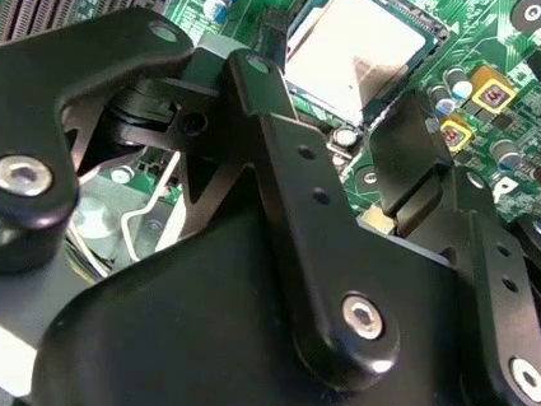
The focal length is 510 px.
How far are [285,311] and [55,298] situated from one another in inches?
1.20

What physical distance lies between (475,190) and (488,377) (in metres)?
0.056

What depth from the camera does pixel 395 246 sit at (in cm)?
9.2

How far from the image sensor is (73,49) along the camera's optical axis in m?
0.089

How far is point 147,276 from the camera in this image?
67 mm

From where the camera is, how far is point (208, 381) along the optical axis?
6.0cm

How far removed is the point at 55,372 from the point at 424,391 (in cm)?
4.8

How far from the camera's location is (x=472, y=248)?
9.6 cm

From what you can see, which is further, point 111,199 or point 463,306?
point 111,199

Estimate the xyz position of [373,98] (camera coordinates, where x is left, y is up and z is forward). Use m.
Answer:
(-0.031, 0.031, 0.148)

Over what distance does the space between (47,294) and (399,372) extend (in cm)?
4.9

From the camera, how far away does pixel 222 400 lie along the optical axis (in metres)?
0.059

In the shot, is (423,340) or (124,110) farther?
(124,110)

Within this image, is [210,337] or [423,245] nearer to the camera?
[210,337]

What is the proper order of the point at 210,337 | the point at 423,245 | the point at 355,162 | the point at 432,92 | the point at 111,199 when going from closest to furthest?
the point at 210,337
the point at 423,245
the point at 432,92
the point at 355,162
the point at 111,199

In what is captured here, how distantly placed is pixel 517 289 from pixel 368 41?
0.246 ft

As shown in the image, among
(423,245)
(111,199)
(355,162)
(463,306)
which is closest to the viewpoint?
(463,306)

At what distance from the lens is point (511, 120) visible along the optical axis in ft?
0.525

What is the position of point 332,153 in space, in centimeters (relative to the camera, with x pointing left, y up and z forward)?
(-2.1, 1.7, 16.7)

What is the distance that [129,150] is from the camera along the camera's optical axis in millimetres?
113

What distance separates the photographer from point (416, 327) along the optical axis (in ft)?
0.261

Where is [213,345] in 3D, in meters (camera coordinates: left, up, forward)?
(0.007, -0.017, 0.064)

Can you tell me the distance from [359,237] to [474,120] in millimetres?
101
